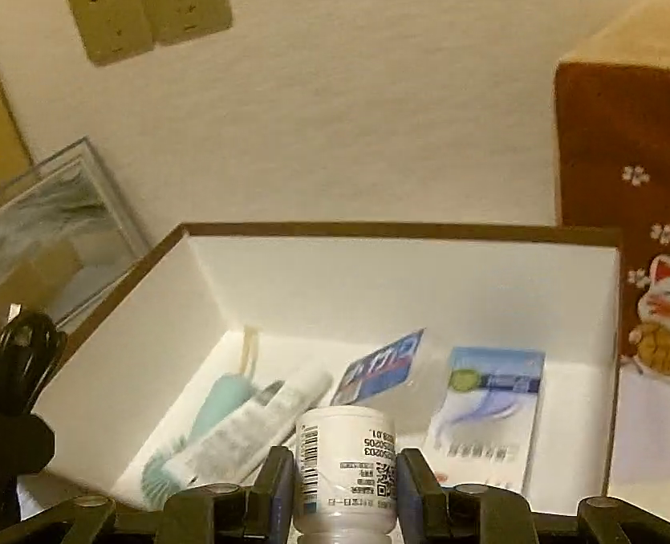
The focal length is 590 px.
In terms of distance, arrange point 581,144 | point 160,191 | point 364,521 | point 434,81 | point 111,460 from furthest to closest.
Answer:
point 160,191 → point 434,81 → point 111,460 → point 581,144 → point 364,521

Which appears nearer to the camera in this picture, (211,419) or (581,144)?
(581,144)

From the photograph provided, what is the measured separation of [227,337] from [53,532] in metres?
0.460

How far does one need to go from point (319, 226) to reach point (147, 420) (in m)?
0.205

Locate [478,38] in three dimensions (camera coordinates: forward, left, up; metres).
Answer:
(0.472, -0.120, 0.199)

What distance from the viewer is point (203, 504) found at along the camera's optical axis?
0.286 feet

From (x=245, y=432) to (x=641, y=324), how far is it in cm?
27.7

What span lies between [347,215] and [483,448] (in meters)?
0.329

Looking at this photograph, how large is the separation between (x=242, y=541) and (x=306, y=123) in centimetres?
50.4

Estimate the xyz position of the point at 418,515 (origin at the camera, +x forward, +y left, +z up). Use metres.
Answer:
(0.100, -0.015, -0.043)

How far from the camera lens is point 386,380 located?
369mm

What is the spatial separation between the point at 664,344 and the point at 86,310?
53.7 cm

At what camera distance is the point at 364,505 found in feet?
0.398

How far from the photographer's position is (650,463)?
0.328 metres

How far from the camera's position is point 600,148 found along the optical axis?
0.326 metres

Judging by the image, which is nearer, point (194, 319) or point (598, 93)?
point (598, 93)

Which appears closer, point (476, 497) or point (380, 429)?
point (476, 497)

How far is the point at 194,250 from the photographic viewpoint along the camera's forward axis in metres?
0.495

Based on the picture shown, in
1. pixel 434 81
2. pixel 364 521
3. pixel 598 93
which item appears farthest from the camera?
pixel 434 81

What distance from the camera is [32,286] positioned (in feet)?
1.839

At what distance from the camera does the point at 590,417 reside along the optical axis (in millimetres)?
368

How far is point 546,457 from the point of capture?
353 mm

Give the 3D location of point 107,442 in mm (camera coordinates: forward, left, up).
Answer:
(411, 170, -124)
